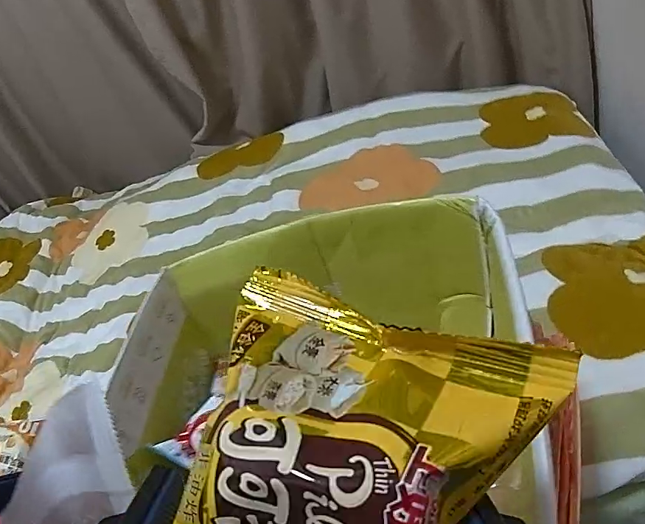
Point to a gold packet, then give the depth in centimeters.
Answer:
(343, 502), 7.9 centimeters

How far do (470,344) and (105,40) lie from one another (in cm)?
149.5

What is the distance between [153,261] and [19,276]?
0.550 meters

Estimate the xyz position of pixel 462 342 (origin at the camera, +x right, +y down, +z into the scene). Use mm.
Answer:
(33, 18, 101)

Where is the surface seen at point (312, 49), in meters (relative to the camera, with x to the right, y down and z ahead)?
(-0.026, -0.645, 1.252)

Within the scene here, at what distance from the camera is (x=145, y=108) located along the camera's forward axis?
4.522 feet

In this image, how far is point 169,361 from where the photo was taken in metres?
0.325

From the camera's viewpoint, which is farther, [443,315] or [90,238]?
[90,238]

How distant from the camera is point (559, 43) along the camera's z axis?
1.016 m

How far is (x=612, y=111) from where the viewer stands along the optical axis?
98.0 cm

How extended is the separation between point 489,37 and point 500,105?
291 mm

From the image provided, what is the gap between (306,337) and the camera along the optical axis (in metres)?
0.111

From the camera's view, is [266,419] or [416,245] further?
[416,245]

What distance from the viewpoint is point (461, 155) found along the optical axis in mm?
891

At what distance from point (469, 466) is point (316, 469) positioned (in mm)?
32

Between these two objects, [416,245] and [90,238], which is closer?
[416,245]

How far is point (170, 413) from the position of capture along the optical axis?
309 millimetres

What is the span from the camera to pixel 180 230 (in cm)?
107.3
